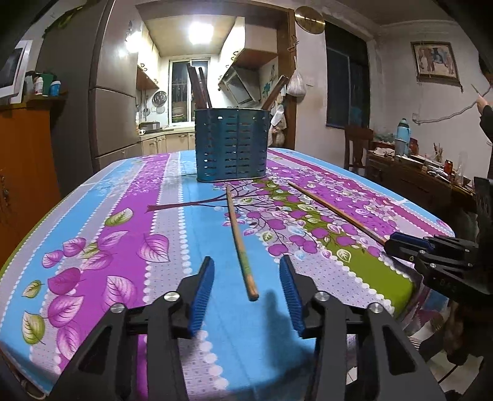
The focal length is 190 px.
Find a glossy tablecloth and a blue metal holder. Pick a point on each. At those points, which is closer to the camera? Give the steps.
Glossy tablecloth: pixel (129, 197), depth ≈ 28.4 cm
Blue metal holder: pixel (231, 145), depth ≈ 33.4 cm
Compare the depths: 28.4 < 33.4
Closer to the camera: glossy tablecloth
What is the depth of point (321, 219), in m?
0.234
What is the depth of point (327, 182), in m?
0.383
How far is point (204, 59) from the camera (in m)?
2.687
